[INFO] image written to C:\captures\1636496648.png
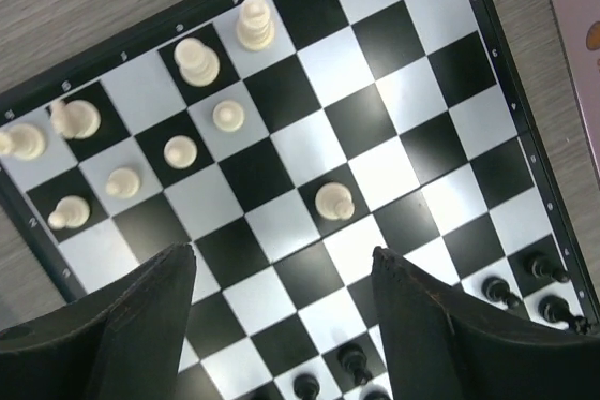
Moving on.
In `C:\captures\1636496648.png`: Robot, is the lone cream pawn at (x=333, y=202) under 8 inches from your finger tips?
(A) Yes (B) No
A
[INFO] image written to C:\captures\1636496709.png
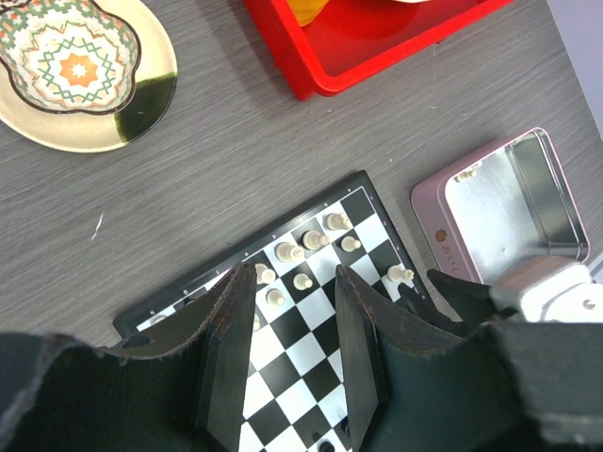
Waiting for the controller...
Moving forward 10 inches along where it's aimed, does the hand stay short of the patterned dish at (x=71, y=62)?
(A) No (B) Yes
A
